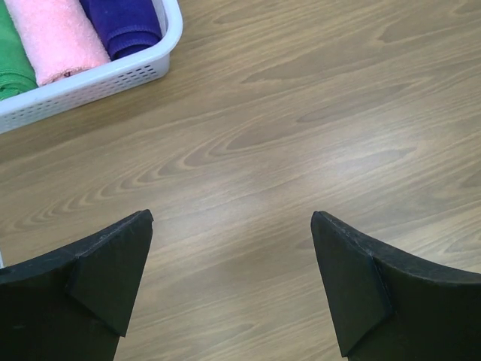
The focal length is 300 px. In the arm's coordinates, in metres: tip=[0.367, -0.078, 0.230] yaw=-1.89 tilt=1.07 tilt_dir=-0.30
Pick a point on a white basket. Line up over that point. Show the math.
White basket: at (32, 105)
Where the gripper would land: (244, 229)
Offset right in the picture ≈ -0.200 m
Offset up in the picture ≈ 0.116 m
Picture right, in the arm's axes = (cos(yaw), sin(yaw)) = (cos(-1.89), sin(-1.89)) = (-0.314, -0.949)
Picture up, in the arm's axes = (-sin(yaw), cos(yaw)) = (0.949, -0.314)
Move = offset right × picture right + offset up × picture up = -0.200 × (-0.314, -0.949) + 0.116 × (0.949, -0.314) = (0.173, 0.153) m
Goal = tip + move = (0.367, -0.078) + (0.173, 0.153) = (0.540, 0.075) m
Distance to move = √(0.173² + 0.153²) = 0.231 m
Lined up before the move (within 0.02 m)? 0.231 ≥ 0.02, so no
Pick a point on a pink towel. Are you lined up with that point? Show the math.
Pink towel: at (62, 45)
Where the gripper would land: (244, 229)
Offset right in the picture ≈ -0.184 m
Offset up in the picture ≈ 0.188 m
Picture right, in the arm's axes = (cos(yaw), sin(yaw)) = (cos(-1.89), sin(-1.89)) = (-0.314, -0.949)
Picture up, in the arm's axes = (-sin(yaw), cos(yaw)) = (0.949, -0.314)
Move = offset right × picture right + offset up × picture up = -0.184 × (-0.314, -0.949) + 0.188 × (0.949, -0.314) = (0.236, 0.116) m
Goal = tip + move = (0.367, -0.078) + (0.236, 0.116) = (0.603, 0.038) m
Distance to move = √(0.236² + 0.116²) = 0.263 m
Lined up (within 0.02 m)? 0.263 ≥ 0.02, so no
